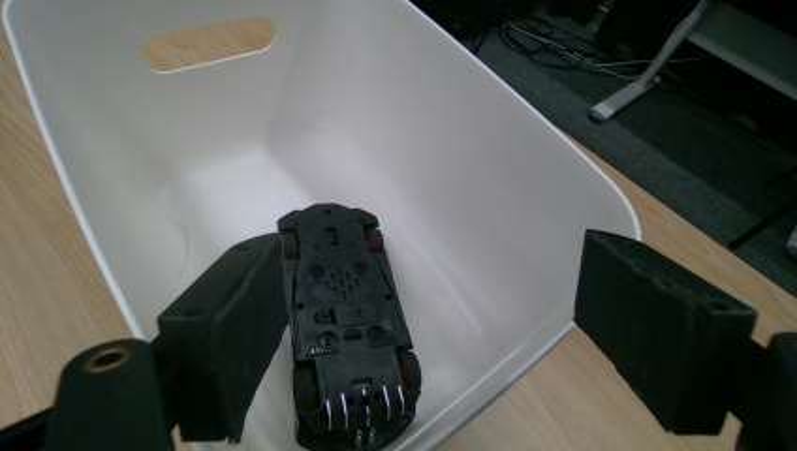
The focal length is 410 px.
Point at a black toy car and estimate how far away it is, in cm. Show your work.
Pixel: (346, 346)
Endpoints: (293, 331), (405, 322)
Span in the image = √((405 - 293)² + (331 - 322)²) = 112 px
Real span ≈ 6.0 cm
Distance from the camera = focal length · real span / span in the image = 410 · 6.0 / 112 = 22.0 cm
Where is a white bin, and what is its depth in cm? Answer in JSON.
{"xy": [395, 123], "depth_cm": 29.0}
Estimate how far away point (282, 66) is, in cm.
30.3
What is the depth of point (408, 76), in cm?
25.8
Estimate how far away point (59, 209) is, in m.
0.282
